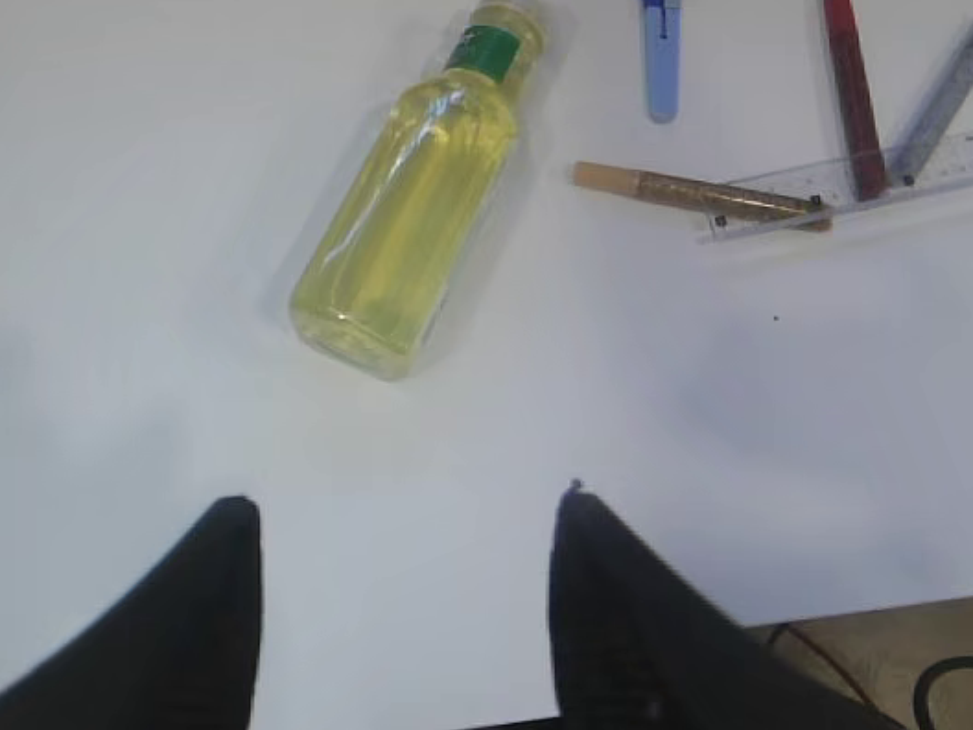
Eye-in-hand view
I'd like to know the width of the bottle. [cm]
5.6

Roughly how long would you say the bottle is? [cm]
19.4

